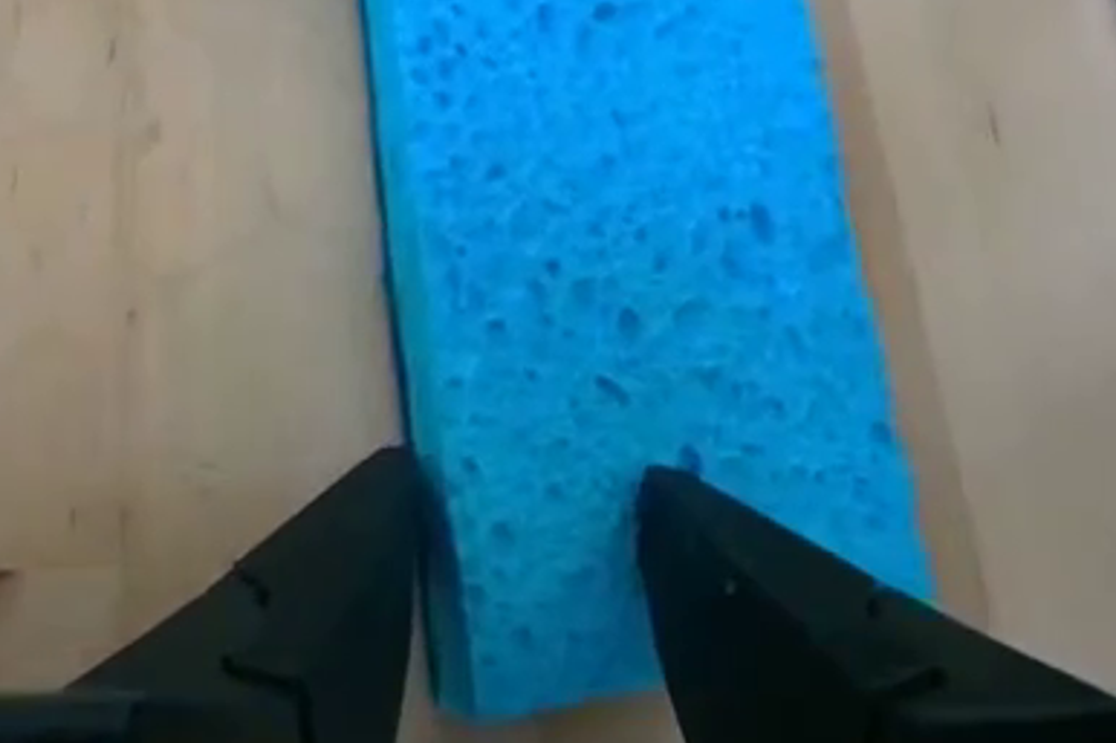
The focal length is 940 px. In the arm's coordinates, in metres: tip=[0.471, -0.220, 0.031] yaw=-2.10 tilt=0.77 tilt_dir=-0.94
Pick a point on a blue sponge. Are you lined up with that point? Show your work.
Blue sponge: at (637, 331)
Going straight down, the gripper lands at: (528, 504)
Offset right in the image ~ 0.009 m
Offset up in the image ~ 0.019 m
Image right, in the arm's axes = (cos(yaw), sin(yaw)) = (cos(-2.10), sin(-2.10)) = (-0.505, -0.863)
Image up, in the arm's axes = (-sin(yaw), cos(yaw)) = (0.863, -0.505)
Move = offset right * image right + offset up * image up = 0.009 * (-0.505, -0.863) + 0.019 * (0.863, -0.505) = (0.012, -0.017) m
Goal = tip + move = (0.471, -0.220) + (0.012, -0.017) = (0.483, -0.237) m
Length of the move = sqrt(0.012**2 + (-0.017)**2) = 0.021 m
Lined up (within 0.02 m)? 0.021 >= 0.02, so no
